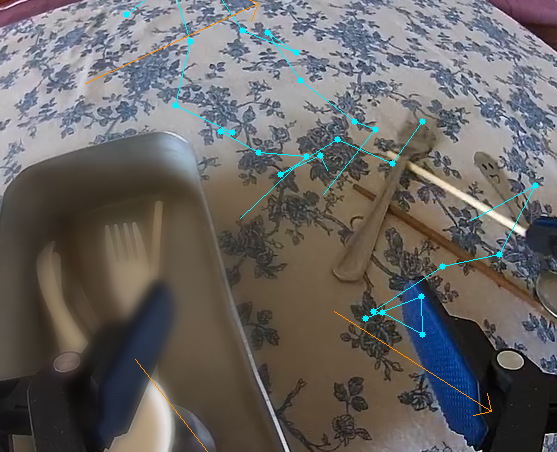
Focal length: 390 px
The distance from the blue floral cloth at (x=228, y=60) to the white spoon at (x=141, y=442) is 340 mm.
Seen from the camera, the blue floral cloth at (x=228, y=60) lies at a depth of 357 mm.
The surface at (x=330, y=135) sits 293 mm from the camera.
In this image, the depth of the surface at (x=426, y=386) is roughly 183 mm.
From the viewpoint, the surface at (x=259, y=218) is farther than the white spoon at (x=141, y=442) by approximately 122 mm.
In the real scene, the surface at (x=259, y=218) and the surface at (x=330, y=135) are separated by 96 mm, point to point.
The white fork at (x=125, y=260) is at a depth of 211 mm.
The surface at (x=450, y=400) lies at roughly 79 mm from the camera.
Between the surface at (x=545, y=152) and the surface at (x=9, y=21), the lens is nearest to the surface at (x=545, y=152).
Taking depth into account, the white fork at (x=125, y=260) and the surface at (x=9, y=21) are 1001 mm apart.
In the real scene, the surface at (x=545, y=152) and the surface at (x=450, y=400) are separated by 307 mm, point to point.
